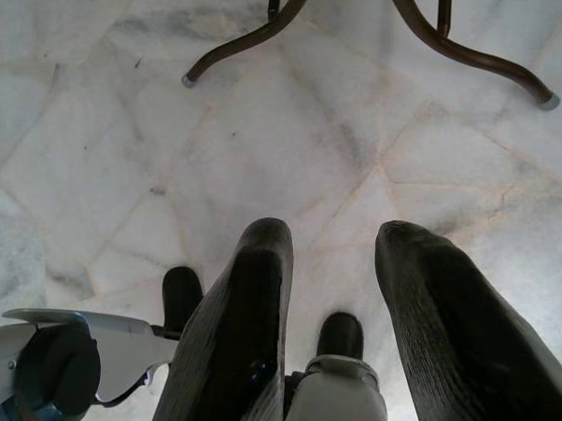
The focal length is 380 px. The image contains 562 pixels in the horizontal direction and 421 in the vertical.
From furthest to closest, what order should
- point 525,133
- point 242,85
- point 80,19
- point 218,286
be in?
point 80,19 > point 242,85 > point 525,133 > point 218,286

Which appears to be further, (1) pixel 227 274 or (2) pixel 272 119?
(2) pixel 272 119

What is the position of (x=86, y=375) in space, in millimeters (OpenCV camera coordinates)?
(-171, 145, 328)

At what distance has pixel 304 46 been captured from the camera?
718mm

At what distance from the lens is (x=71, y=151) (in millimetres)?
780

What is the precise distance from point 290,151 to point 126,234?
355mm

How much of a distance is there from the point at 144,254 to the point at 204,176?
187mm

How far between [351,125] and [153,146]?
38.6 centimetres

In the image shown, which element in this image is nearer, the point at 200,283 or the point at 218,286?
the point at 218,286

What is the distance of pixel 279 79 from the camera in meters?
0.717

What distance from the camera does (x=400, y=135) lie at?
2.180 ft

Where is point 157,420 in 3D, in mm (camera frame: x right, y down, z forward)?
(-20, 34, 60)

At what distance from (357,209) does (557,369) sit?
1.990 ft

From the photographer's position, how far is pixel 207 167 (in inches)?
28.21

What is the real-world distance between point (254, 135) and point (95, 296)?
1.421ft

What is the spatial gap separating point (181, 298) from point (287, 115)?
14.96 inches

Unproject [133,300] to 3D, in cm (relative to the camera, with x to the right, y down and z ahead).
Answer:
(-27.8, 16.9, 70.5)

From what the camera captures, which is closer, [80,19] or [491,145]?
[491,145]

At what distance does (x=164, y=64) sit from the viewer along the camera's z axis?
2.524ft

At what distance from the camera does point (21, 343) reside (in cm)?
29.1

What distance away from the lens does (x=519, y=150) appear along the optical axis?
63.1 cm

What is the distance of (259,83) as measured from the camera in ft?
2.372

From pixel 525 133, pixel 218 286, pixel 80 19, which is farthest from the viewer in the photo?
pixel 80 19
